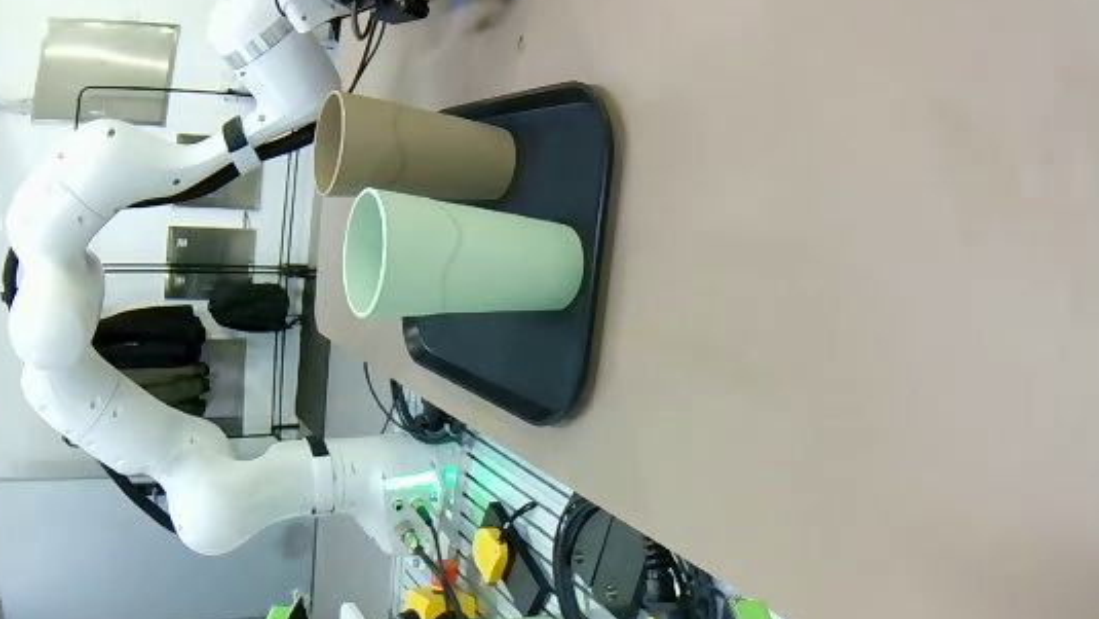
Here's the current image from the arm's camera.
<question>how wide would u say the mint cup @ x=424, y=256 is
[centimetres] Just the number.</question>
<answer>7.1</answer>
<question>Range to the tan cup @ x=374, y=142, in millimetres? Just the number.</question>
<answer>541</answer>
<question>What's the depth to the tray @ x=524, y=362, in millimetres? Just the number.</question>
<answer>610</answer>
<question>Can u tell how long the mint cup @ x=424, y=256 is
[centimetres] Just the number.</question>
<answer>17.3</answer>
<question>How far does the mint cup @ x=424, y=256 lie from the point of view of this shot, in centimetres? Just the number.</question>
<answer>46.0</answer>
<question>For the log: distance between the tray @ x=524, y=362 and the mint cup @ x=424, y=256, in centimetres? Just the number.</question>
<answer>17.5</answer>
